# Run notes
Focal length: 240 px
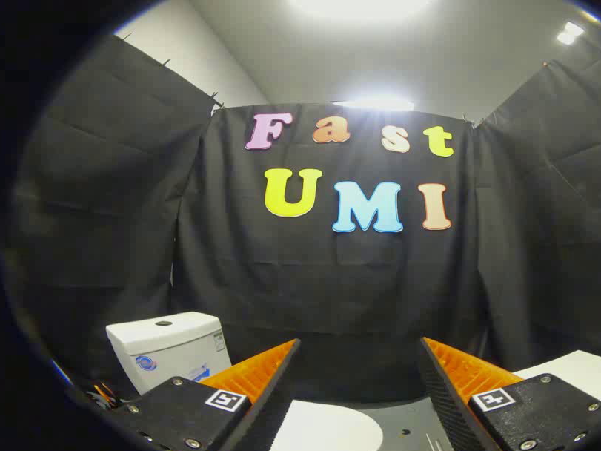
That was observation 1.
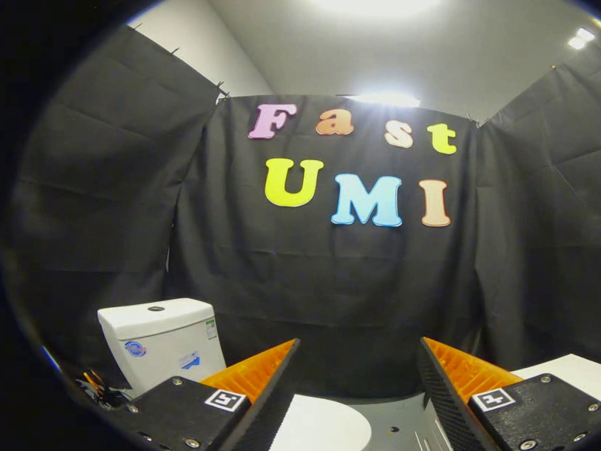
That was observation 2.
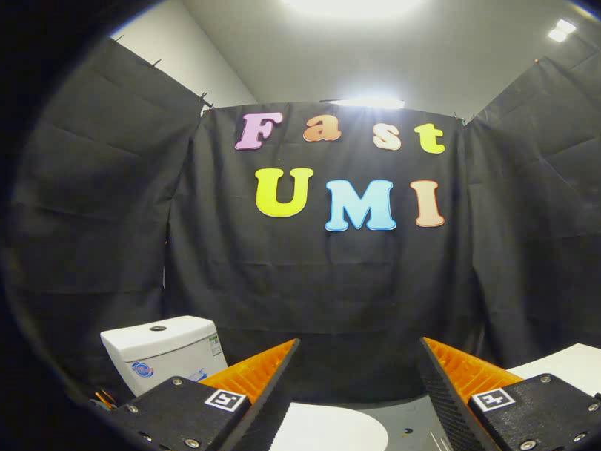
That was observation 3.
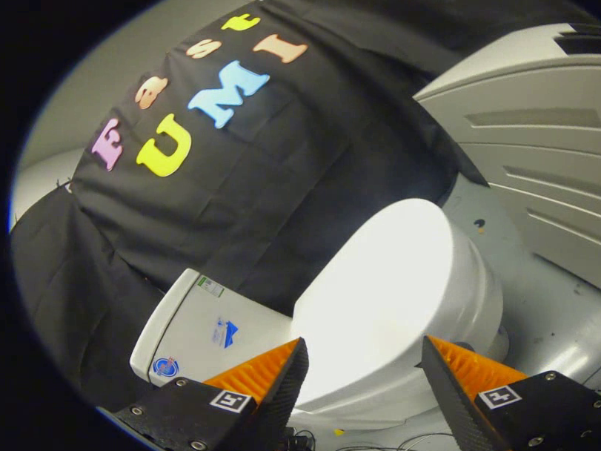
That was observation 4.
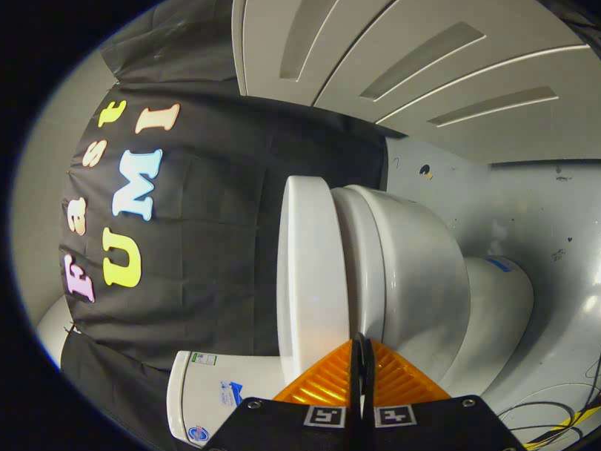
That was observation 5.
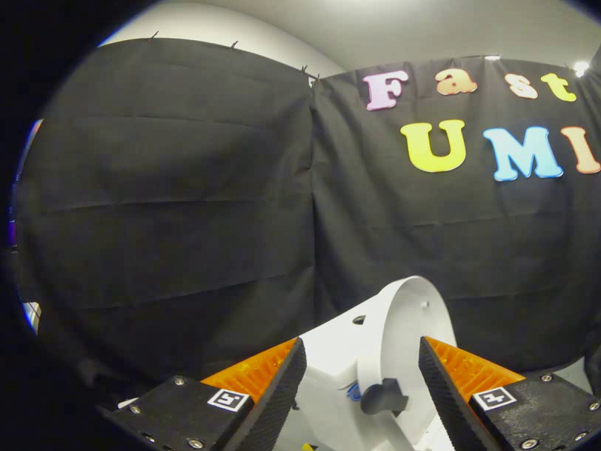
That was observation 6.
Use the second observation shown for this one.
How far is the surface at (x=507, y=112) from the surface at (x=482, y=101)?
1571 mm
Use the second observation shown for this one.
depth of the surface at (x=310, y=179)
1295 mm
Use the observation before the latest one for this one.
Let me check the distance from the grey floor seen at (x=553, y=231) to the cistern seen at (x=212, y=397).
694 mm
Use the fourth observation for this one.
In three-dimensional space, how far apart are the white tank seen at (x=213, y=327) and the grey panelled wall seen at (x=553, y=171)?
602 mm
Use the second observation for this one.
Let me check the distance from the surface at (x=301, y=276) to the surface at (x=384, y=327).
475 mm
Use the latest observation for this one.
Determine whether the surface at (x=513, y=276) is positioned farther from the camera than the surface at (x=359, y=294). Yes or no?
no
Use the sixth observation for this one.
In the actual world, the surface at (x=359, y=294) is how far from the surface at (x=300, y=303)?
283 mm
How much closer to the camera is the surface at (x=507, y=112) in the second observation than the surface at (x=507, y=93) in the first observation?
658 mm
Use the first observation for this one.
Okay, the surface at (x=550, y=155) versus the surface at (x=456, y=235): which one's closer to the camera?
the surface at (x=550, y=155)
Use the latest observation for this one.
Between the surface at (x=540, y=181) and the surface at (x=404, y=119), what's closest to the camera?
the surface at (x=540, y=181)
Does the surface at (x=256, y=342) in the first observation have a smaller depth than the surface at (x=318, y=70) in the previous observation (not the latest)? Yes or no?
no
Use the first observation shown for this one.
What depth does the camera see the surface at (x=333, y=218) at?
1199 mm
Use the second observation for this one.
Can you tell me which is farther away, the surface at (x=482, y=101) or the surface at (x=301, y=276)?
the surface at (x=482, y=101)
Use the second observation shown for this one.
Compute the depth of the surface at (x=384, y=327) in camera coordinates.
980 mm
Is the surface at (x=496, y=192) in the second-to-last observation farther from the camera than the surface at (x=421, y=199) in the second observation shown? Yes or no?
no
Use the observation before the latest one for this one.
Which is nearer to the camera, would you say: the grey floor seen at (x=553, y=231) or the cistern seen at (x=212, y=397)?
the grey floor
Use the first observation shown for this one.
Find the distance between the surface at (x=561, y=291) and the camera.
393 mm
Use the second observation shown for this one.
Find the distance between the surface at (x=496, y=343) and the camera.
573 mm
